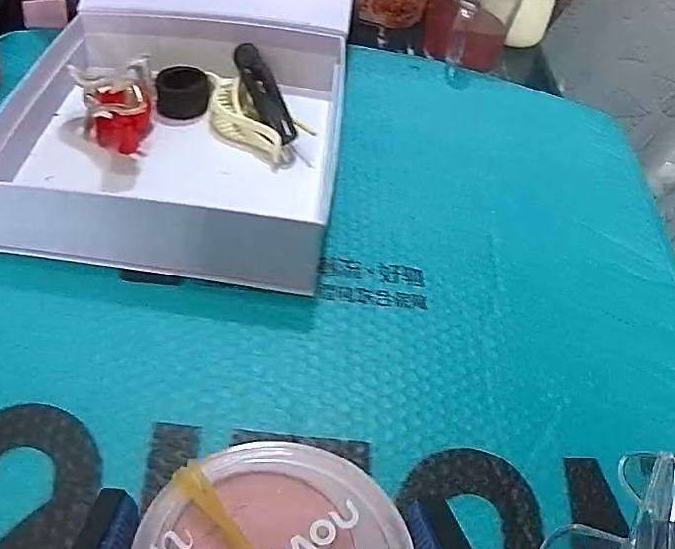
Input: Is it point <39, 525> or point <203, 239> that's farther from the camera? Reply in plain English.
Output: The more distant is point <203, 239>.
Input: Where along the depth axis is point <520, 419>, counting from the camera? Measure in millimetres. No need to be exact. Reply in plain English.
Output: Point <520, 419> sits about 331 mm away.
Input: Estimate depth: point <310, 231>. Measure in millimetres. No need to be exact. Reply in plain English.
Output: It's 325 mm away.
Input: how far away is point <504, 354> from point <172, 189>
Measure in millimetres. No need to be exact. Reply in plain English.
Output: About 240 mm apart.
